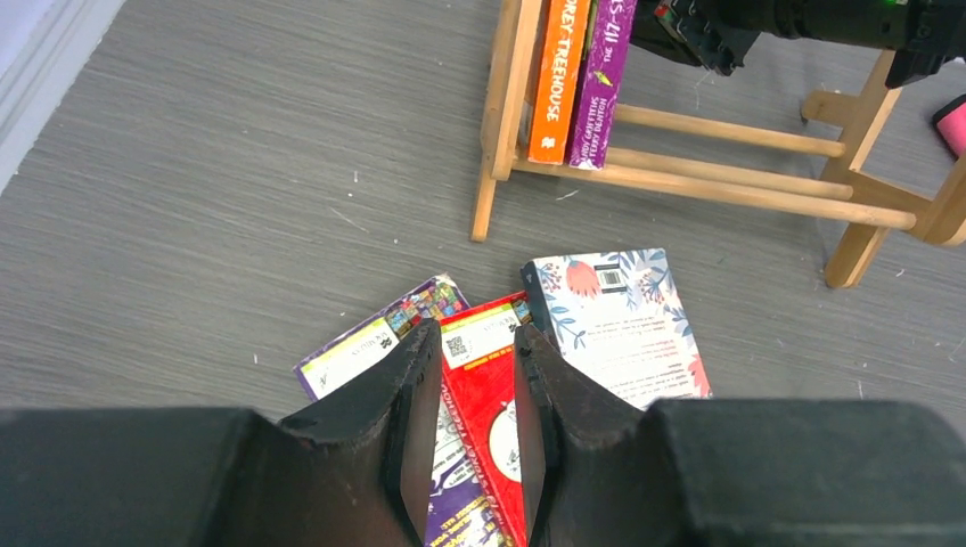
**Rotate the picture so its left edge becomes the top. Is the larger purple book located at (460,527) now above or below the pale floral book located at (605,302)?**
Above

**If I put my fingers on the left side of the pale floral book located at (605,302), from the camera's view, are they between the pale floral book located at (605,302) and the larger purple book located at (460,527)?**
Yes

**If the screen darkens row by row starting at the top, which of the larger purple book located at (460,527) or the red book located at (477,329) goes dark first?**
The red book

